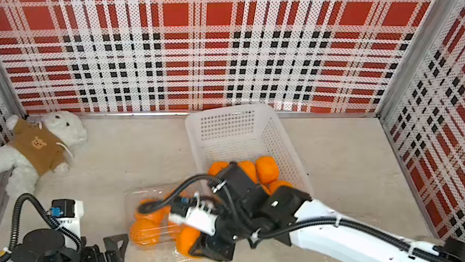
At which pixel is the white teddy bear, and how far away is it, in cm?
(34, 148), 105.2 cm
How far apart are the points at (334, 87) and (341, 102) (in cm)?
7.0
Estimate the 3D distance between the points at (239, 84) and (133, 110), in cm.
36.1
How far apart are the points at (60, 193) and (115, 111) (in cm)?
35.3
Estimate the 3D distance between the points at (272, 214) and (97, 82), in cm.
80.6
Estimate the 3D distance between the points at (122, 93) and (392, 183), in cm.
84.7
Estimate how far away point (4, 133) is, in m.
1.200
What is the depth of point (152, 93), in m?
1.246
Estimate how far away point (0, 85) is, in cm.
113.1
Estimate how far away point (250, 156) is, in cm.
113.3
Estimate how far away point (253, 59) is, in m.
1.139
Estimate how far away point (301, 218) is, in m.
0.550
